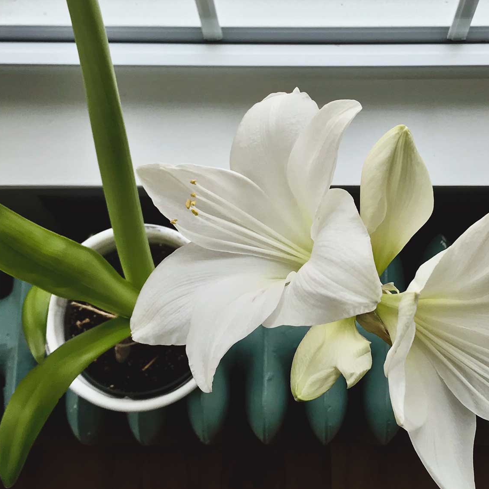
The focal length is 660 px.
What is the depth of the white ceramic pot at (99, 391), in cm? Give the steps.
Opposite edges: (146, 223), (146, 410)
True span ≈ 20.7 cm
Span in pixels = 410 - 223 = 187 px
Distance from the camera = focal length * true span / span in pixels = 660 * 20.7 / 187 = 73.1 cm
